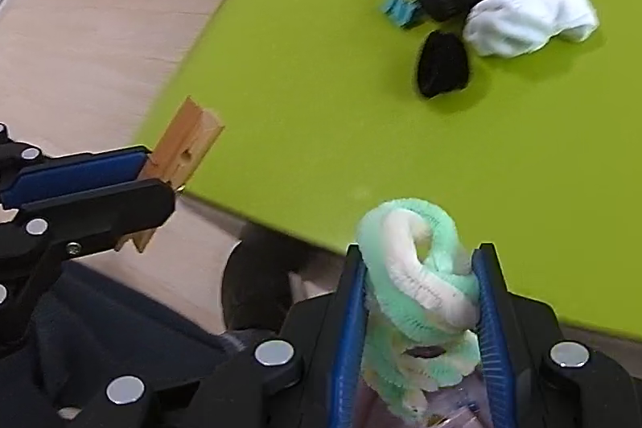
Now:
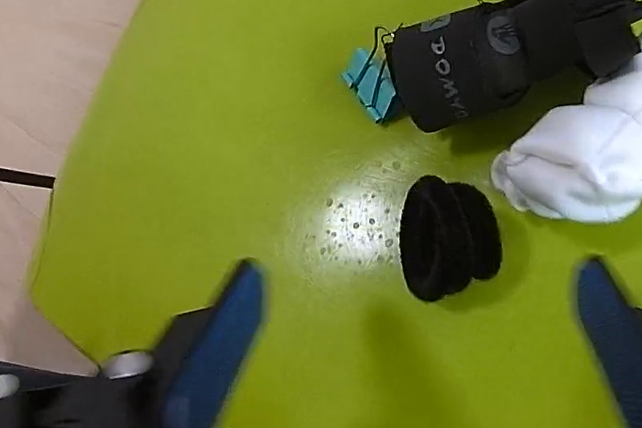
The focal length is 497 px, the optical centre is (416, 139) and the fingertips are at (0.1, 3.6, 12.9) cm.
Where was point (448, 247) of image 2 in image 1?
[441, 61]
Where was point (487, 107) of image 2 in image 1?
[464, 7]
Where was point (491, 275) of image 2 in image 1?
[464, 86]
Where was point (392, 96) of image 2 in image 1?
[412, 9]
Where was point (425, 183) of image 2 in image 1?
[432, 35]
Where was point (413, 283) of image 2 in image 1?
[422, 87]
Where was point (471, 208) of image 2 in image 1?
[454, 41]
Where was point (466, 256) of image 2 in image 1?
[450, 66]
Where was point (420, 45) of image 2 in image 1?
out of view
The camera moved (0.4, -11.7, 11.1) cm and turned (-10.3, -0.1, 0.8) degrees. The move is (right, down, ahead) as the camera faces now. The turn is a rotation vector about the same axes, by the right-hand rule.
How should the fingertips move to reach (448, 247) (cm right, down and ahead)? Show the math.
Same point in image 1: (441, 61)
Lens distortion: small
Corrected for the turn = (441, 61) rotated by (10.3, 0.1, -0.8) degrees = (441, -35)
Shift in y = -35 − 247 = -282 px
Pixels from centre = -35 − 139 = -174 px
Depth = (focal length × move down − pixels from centre × move ahead) ÷ shift = (497 × (-11.7) − (-174) × 11.1) ÷ (-282) = (-5814.9 − (-1931.4)) ÷ (-282) = -3883.5 ÷ (-282) = 13.8 cm
Right of the camera = (x − centre x) × depth ÷ focal length = (448 − 416) × 13.8 ÷ 497 = 0.9 cm
Down from the camera = (y − centre y) × depth ÷ focal length = (247 − 139) × 13.8 ÷ 497 = 3.0 cm
From the fingertips = (right, down, depth) − fingertips = (0.9, 3.0, 13.8) − (0.1, 3.6, 12.9) = (0.8, -0.6, 0.9) cm
If I closed now, would that point be between the fingertips? maybe
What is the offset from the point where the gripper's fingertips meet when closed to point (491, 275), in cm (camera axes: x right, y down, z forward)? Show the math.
Same point in image 1: (464, 86)
Lens distortion: small
Corrected for the turn = (464, 86) rotated by (10.3, 0.1, -0.8) degrees = (465, -8)
Shift in y = -8 − 275 = -283 px
Pixels from centre = -8 − 139 = -147 px
Depth = (focal length × move down − pixels from centre × move ahead) ÷ shift = (497 × (-11.7) − (-147) × 11.1) ÷ (-283) = (-5814.9 − (-1631.7)) ÷ (-283) = -4183.2 ÷ (-283) = 14.8 cm
Right of the camera ≈ 2.3 cm
Down from the camera ≈ 4.2 cm
From the fingertips = (right, down, depth) − fingertips = (2.3, 4.2, 14.8) − (0.1, 3.6, 12.9) = (2.2, 0.6, 1.9) cm
If I closed now, would that point be between the fingertips? no
